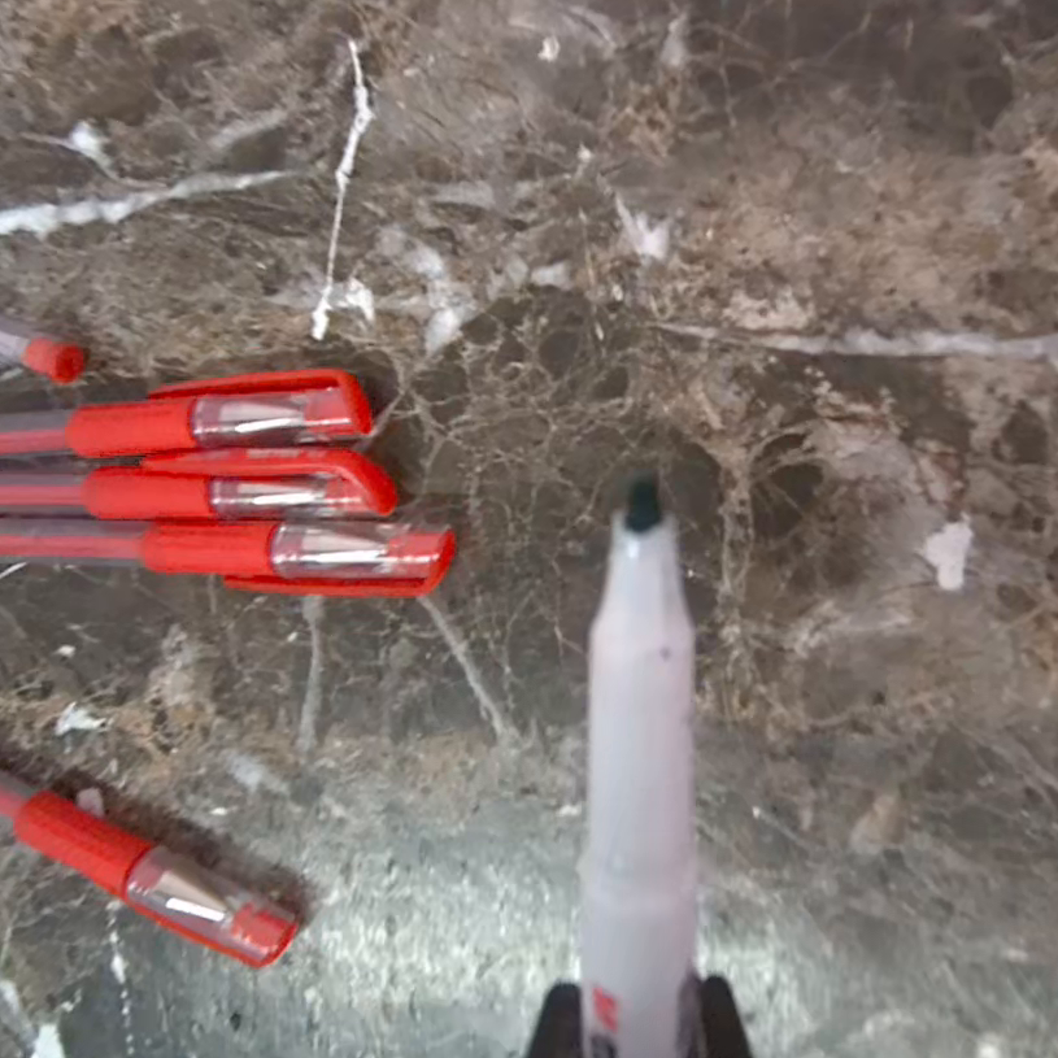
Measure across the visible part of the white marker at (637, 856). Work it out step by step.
True size ≈ 1.0 cm
Endpoints: (585, 855), (695, 859)
Size in pixels = √((695 − 585)² + (859 − 855)²) = 110 px
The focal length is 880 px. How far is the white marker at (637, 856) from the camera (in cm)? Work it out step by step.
Depth = focal length × true size ÷ size in pixels = 880 × 1.0 ÷ 110 = 8.0 cm
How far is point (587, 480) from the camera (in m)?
0.167
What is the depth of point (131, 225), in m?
0.186
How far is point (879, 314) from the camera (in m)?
0.155
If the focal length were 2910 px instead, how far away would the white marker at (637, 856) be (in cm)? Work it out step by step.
Depth = focal length × true size ÷ size in pixels = 2910 × 1.0 ÷ 110 = 26.5 cm
